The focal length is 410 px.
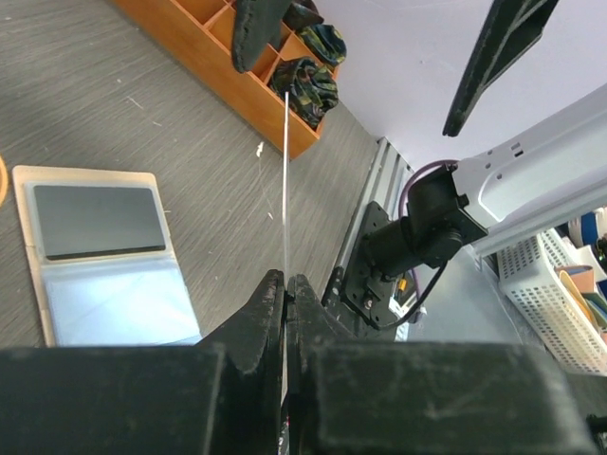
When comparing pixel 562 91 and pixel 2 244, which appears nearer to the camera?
pixel 2 244

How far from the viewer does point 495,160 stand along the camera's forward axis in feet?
1.350

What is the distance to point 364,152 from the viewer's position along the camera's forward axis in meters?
0.680

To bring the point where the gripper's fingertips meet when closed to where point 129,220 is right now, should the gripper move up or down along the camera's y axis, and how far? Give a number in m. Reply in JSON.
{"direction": "up", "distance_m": 0.024}

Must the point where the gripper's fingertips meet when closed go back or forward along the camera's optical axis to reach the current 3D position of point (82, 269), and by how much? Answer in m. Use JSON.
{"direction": "forward", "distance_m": 0.115}

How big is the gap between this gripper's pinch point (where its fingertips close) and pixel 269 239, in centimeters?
27.2

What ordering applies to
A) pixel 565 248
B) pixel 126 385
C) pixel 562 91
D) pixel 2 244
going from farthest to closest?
1. pixel 565 248
2. pixel 562 91
3. pixel 2 244
4. pixel 126 385

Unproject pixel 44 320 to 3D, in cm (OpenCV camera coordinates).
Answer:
(-15.6, 5.6, 23.9)

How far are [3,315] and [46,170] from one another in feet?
0.341

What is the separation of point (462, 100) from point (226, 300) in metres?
0.254

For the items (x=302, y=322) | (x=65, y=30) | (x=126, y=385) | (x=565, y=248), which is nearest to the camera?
(x=126, y=385)

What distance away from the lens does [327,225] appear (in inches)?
19.87

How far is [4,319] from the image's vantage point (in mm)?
227

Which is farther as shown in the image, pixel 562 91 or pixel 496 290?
pixel 496 290

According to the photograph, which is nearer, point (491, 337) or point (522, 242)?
point (491, 337)

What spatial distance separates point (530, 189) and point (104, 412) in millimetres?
438

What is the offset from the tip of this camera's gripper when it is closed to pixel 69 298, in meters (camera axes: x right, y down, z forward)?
(-0.140, 0.026, 0.102)

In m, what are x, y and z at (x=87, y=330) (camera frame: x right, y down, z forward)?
(-0.135, 0.064, 0.250)

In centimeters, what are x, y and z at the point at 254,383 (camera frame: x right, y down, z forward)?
(-0.5, 1.7, 4.5)

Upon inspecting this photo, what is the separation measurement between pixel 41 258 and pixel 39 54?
183 mm

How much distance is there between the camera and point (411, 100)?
28.01 inches

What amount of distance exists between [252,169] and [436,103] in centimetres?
40.8

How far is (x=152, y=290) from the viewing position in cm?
29.3

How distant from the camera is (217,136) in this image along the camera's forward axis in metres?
0.436

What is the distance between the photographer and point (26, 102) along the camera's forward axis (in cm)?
29.7

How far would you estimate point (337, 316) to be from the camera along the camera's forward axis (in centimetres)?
43.9

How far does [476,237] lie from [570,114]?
141mm
